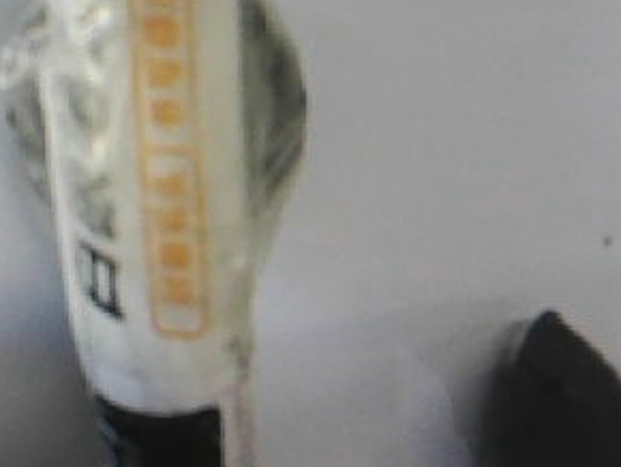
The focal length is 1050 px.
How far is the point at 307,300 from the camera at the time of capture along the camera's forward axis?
0.12 meters

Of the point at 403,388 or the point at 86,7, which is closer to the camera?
the point at 86,7

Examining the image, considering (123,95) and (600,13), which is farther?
(600,13)

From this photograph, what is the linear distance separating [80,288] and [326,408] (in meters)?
0.04

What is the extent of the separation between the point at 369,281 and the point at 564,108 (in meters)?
0.03

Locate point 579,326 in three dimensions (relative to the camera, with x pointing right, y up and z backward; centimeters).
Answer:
(3.1, -1.1, -12.9)

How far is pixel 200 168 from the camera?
88 millimetres

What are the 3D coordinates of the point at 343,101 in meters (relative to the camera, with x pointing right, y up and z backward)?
(0.004, 0.014, -0.114)

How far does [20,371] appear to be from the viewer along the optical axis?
0.12m

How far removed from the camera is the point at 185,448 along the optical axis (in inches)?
3.87

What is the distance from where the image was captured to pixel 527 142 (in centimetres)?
11.9

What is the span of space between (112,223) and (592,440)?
0.05m

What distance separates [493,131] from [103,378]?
0.05 m

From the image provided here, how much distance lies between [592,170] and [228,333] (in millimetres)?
48

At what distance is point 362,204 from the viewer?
120 mm

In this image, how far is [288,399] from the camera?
129 millimetres

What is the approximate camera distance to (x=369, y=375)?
12.9 cm

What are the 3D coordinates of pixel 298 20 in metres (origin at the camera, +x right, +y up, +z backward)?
(-0.001, 0.022, -0.110)

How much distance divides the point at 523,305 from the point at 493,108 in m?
0.03

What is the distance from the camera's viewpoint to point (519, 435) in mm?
116

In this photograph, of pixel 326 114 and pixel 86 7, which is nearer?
pixel 86 7
